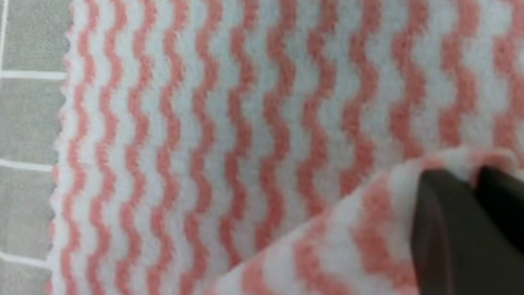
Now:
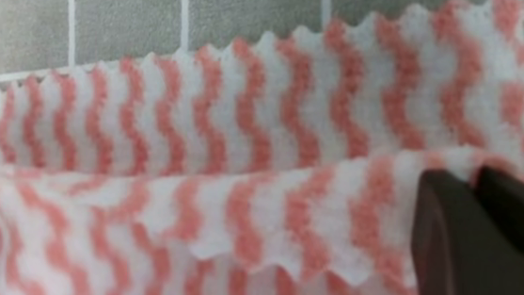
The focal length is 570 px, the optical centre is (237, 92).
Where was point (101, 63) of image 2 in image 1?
out of view
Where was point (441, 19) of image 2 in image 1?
out of view
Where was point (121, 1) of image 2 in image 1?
out of view
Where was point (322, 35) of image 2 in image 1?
out of view
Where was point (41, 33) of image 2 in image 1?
out of view
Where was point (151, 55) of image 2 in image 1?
out of view
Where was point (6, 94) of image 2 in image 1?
out of view
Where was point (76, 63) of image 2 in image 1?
out of view
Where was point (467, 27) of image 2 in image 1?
out of view
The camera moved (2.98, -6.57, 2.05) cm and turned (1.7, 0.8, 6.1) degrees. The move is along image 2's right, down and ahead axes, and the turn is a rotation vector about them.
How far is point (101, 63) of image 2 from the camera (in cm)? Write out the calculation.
Match in image 1: out of view, so can't triangulate
Depth by eye ≈ 19.7 cm
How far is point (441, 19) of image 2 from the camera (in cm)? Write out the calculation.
Match in image 1: out of view, so can't triangulate
Depth by eye ≈ 15.0 cm
